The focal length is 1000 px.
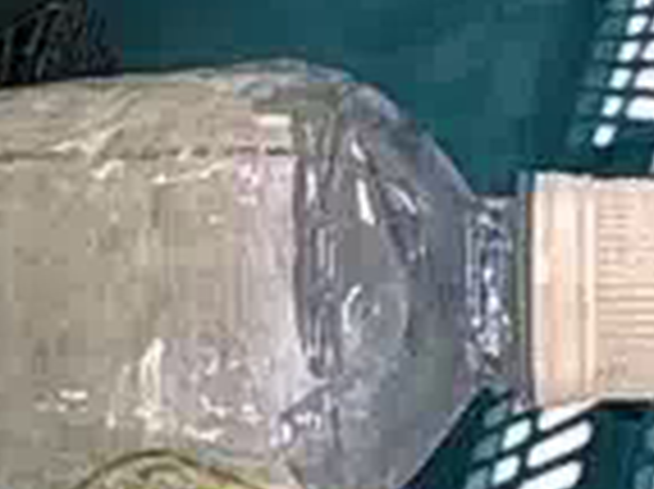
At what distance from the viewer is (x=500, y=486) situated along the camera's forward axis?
35.1cm

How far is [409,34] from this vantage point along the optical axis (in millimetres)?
411

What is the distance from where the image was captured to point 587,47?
0.44 meters

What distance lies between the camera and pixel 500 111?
0.42 meters

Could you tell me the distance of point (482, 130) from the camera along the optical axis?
0.42 m
